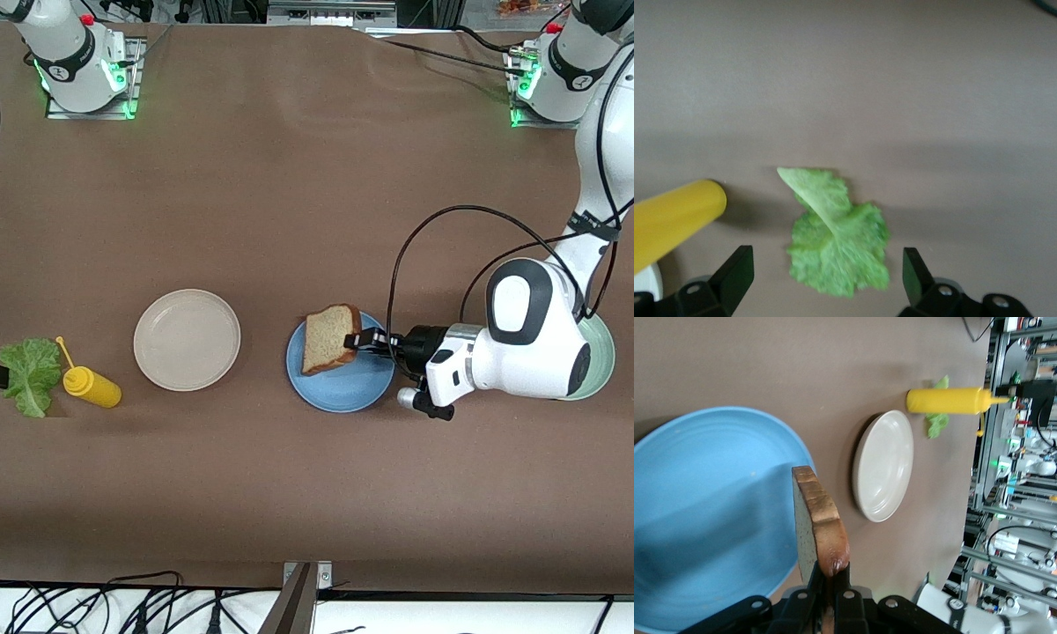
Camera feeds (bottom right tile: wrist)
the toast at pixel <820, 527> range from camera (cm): 14.8
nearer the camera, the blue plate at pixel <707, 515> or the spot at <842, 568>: spot at <842, 568>
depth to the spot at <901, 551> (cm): 67.3
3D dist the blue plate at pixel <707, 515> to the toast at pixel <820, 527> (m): 0.130
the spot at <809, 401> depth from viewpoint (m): 0.314
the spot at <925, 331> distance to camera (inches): 21.9
